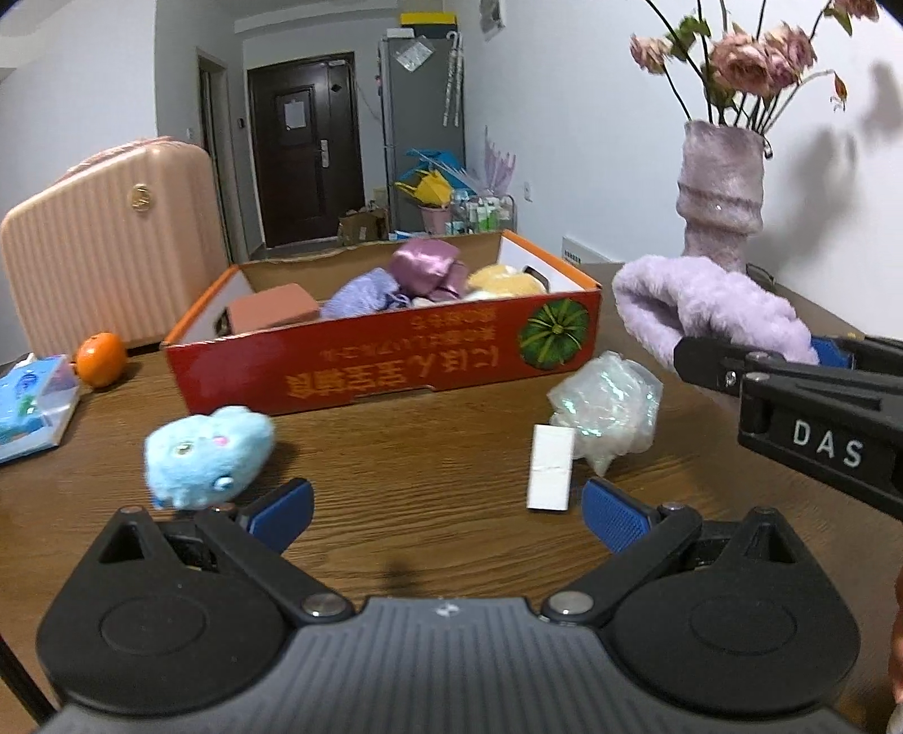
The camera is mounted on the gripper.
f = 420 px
Determine the physical width of the small white block seen at (550, 473).

21 mm

From the camera's point of view, which is nearer: the small white block seen at (550, 473) or the red cardboard box seen at (395, 367)?

the small white block

How far back from the lens is the light blue plush toy seen at (206, 453)?

202 mm

Calculate the distance from the pink case seen at (107, 249) to the small white block seen at (550, 473).

481 mm

How far is the light blue plush toy seen at (206, 453) located from the red cardboard box seen at (395, 367)?

140 mm

